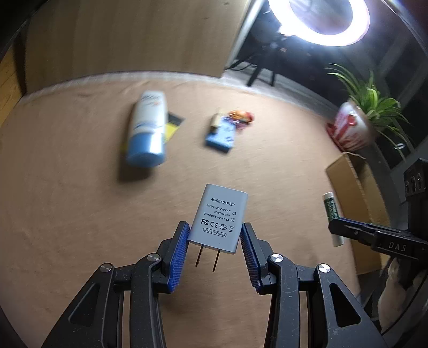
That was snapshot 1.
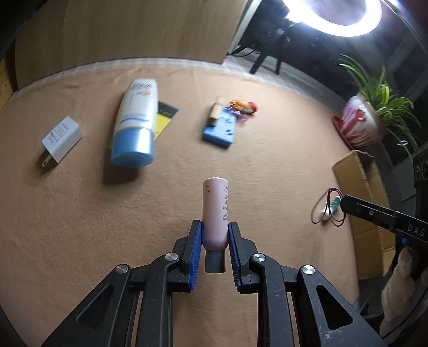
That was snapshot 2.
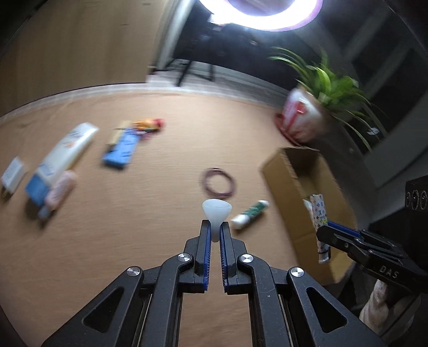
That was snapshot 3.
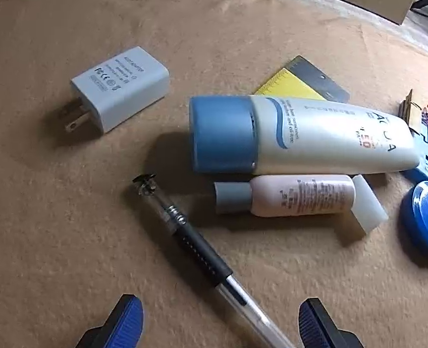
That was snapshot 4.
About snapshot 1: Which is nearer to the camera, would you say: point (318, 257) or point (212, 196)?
Pretty sure it's point (212, 196).
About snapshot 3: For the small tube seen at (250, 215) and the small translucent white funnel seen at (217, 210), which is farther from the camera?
The small tube, it's more distant.
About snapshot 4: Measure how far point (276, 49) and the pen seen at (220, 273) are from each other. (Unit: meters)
Just about 0.177 m.
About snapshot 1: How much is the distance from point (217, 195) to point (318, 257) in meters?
It comes to 0.195 m.
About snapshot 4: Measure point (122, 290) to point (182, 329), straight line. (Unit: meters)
Best guess: 0.032 m.
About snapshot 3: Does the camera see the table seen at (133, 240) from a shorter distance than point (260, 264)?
no
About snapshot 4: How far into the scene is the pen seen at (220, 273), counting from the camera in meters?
That's 0.128 m.
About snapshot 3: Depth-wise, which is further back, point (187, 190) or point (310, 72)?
Probably point (310, 72).
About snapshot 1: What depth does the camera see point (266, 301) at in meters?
It's roughly 0.142 m from the lens.
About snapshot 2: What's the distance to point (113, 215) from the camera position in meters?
That's 0.130 m.
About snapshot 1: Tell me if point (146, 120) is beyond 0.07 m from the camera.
yes
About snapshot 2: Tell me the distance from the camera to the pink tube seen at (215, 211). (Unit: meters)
The pink tube seen at (215, 211) sits about 0.116 m away.
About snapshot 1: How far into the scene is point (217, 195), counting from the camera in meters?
The camera is 0.122 m from point (217, 195).
